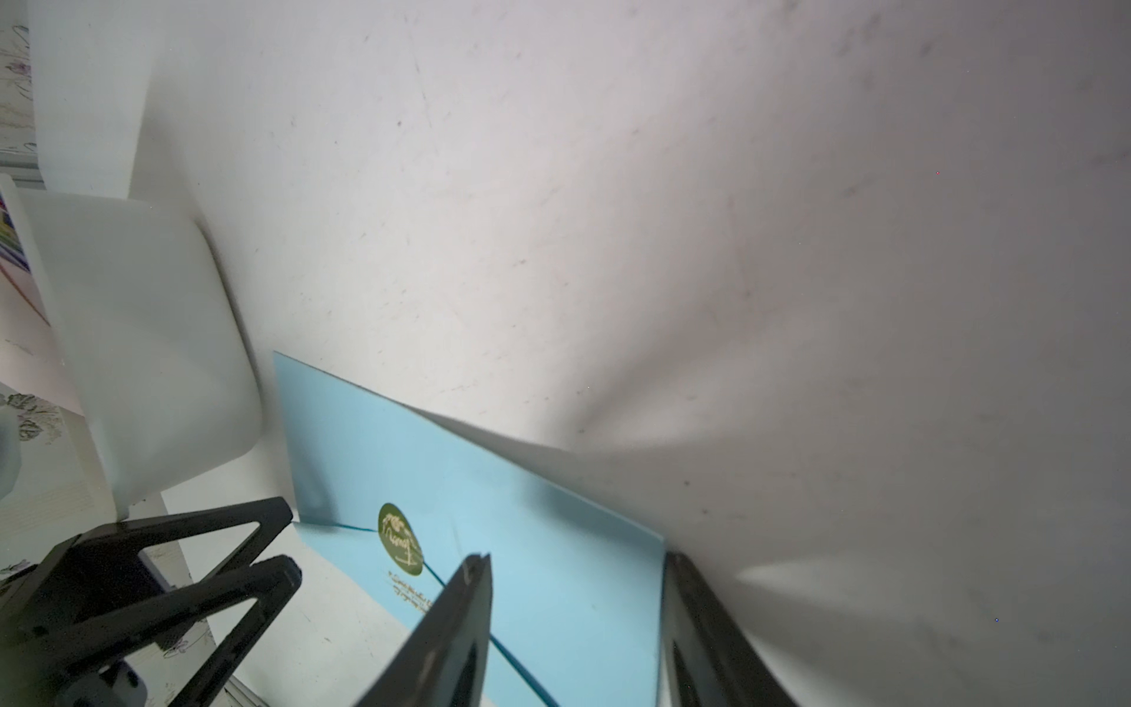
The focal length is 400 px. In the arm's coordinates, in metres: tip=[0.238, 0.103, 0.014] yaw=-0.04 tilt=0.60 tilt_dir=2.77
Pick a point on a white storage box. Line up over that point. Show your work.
White storage box: at (141, 343)
Spot straight below the gripper: (601, 538)
Gap right in the image ≈ -0.223 m
Gap up in the image ≈ 0.026 m
Image right, in the arm's axes = (cos(yaw), sin(yaw)) = (cos(-0.04), sin(-0.04)) = (0.999, -0.040)
Image up, in the arm's axes = (-sin(yaw), cos(yaw)) = (0.040, 0.999)
Move = gap right · image right + gap up · image up = -0.223 · (0.999, -0.040) + 0.026 · (0.040, 0.999) = (-0.222, 0.035) m
Goal = tip + move = (0.238, 0.103) + (-0.222, 0.035) = (0.016, 0.138) m
Length of the move = √((-0.222)² + 0.035²) = 0.225 m
Lined up before moving (within 0.02 m)? 0.225 ≥ 0.02, so no
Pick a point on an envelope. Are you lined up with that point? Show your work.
Envelope: at (429, 464)
Spot straight below the gripper: (601, 538)
Gap right in the image ≈ -0.072 m
Gap up in the image ≈ -0.003 m
Image right, in the arm's axes = (cos(yaw), sin(yaw)) = (cos(-0.04), sin(-0.04)) = (0.999, -0.040)
Image up, in the arm's axes = (-sin(yaw), cos(yaw)) = (0.040, 0.999)
Move = gap right · image right + gap up · image up = -0.072 · (0.999, -0.040) + (-0.003) · (0.040, 0.999) = (-0.072, 0.000) m
Goal = tip + move = (0.238, 0.103) + (-0.072, 0.000) = (0.166, 0.103) m
Length of the move = √((-0.072)² + 0.000²) = 0.072 m
Lined up (within 0.02 m)? 0.072 ≥ 0.02, so no
